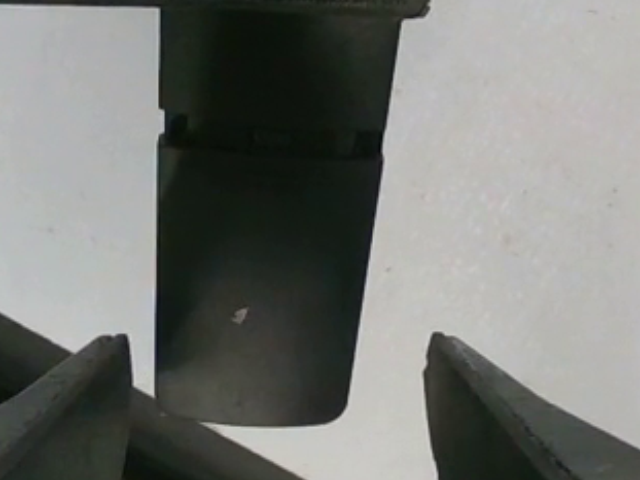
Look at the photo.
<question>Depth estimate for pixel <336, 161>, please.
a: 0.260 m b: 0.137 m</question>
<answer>b</answer>
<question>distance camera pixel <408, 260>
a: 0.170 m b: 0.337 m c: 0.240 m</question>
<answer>b</answer>
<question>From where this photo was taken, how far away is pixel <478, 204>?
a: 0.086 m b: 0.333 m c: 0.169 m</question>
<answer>b</answer>
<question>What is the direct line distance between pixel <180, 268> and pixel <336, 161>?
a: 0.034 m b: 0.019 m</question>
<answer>a</answer>
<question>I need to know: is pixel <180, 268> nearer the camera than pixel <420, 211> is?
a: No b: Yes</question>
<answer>b</answer>
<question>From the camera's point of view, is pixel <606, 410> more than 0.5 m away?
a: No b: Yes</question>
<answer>a</answer>
